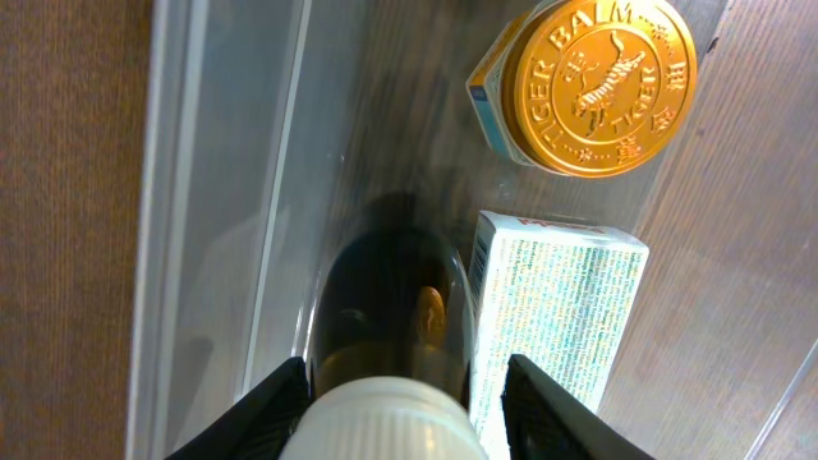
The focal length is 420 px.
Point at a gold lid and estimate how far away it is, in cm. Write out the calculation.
Location: (601, 63)
Edges: (504, 88), (693, 88)
Span in pixels = 693 - 504 = 189 px
Physical span ~ 3.9 cm
Depth = focal length * physical span / span in pixels = 420 * 3.9 / 189 = 8.7 cm
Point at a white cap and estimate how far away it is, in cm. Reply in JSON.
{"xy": [385, 417], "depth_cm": 6.4}
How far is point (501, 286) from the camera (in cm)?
12.8
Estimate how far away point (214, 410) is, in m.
0.176
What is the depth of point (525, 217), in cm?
15.1
